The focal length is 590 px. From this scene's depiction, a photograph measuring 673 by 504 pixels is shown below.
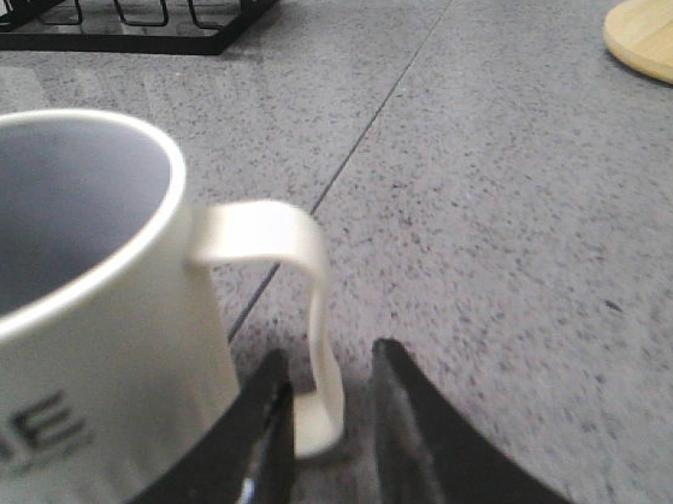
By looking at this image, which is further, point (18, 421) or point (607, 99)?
point (607, 99)

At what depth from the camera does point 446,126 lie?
30.7cm

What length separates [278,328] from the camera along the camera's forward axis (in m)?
0.208

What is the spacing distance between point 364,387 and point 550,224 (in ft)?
0.352

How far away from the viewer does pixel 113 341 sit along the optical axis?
9.2 cm

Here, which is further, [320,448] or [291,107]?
[291,107]

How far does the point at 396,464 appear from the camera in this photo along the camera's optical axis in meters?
0.092

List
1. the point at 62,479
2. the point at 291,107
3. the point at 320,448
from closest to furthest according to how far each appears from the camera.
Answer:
the point at 62,479
the point at 320,448
the point at 291,107

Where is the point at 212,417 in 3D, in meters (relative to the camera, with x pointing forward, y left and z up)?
(0.128, 0.026, -0.035)

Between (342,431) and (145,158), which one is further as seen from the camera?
(342,431)

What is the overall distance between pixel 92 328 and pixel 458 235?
0.174 m

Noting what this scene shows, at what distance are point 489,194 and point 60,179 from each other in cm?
18.0

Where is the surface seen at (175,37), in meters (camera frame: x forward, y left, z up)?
(0.419, 0.115, 0.153)

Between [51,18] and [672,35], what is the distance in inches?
18.65

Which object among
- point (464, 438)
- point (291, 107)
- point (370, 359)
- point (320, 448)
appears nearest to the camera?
point (464, 438)

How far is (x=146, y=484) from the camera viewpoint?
0.117m

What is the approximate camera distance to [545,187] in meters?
0.259

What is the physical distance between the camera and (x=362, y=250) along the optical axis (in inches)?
9.34

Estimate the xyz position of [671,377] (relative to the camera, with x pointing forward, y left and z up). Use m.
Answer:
(0.180, -0.099, -0.037)

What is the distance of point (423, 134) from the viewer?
304mm

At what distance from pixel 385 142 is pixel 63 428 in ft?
0.762

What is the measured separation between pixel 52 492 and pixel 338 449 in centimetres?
8.5

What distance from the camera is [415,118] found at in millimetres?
317
